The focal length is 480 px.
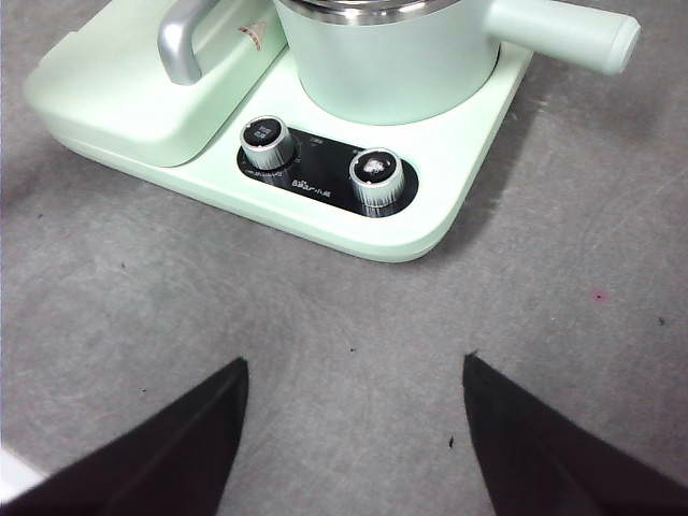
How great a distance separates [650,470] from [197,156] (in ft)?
1.11

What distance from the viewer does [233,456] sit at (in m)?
0.11

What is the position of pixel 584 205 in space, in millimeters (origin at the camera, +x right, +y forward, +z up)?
(165, 347, 36)

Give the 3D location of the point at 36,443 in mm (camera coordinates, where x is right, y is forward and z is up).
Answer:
(-210, 322, -124)

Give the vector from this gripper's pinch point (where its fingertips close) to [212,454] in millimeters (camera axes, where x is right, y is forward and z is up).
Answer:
(-29, -25, -10)

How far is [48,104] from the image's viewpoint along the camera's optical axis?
362mm

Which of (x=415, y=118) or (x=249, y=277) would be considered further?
(x=249, y=277)

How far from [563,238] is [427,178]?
0.11 m

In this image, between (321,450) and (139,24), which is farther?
(139,24)

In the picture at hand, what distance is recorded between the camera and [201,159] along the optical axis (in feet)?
1.15

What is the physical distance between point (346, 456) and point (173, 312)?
16.4 cm

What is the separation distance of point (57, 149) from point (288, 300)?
29.9 centimetres

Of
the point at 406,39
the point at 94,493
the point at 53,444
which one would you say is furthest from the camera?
the point at 53,444

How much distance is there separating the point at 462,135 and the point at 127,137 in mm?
230

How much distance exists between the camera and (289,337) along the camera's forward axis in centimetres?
33.1

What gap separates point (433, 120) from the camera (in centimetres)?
33.6

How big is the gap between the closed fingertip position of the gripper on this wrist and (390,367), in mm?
192

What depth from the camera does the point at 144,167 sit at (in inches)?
14.23

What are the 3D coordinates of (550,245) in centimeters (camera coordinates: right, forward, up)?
(13.7, 33.5, 0.7)

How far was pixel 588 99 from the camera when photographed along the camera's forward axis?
0.40 m

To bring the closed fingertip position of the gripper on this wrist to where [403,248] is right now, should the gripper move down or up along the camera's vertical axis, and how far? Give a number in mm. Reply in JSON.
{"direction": "up", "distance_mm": 34}

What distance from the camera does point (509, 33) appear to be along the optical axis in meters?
0.30

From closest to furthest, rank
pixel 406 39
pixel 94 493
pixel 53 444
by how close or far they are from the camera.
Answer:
pixel 94 493 → pixel 406 39 → pixel 53 444

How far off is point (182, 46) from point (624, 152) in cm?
32.5

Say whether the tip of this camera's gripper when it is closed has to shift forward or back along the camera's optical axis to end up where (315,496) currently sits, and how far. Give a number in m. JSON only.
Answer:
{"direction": "forward", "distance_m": 0.155}

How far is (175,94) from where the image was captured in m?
0.34
